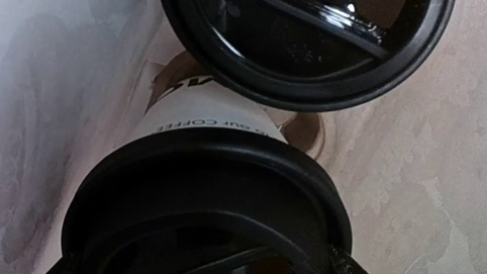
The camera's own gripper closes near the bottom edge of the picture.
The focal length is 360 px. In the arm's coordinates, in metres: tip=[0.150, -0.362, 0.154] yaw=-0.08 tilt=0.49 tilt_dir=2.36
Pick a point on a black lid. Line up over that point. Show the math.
Black lid: at (204, 227)
Where the gripper would land: (202, 271)
Gap right in the picture ≈ 0.008 m
Gap up in the picture ≈ 0.026 m
Picture right, in the arm's axes = (cos(yaw), sin(yaw)) = (cos(-0.08), sin(-0.08)) = (0.997, -0.080)
Picture up, in the arm's axes = (-sin(yaw), cos(yaw)) = (0.080, 0.997)
Move = gap right × picture right + gap up × picture up = 0.008 × (0.997, -0.080) + 0.026 × (0.080, 0.997) = (0.010, 0.025) m
Goal = tip + move = (0.150, -0.362) + (0.010, 0.025) = (0.160, -0.337) m
Distance to move = √(0.010² + 0.025²) = 0.027 m
Already lined up (within 0.02 m)? 0.027 ≥ 0.02, so no
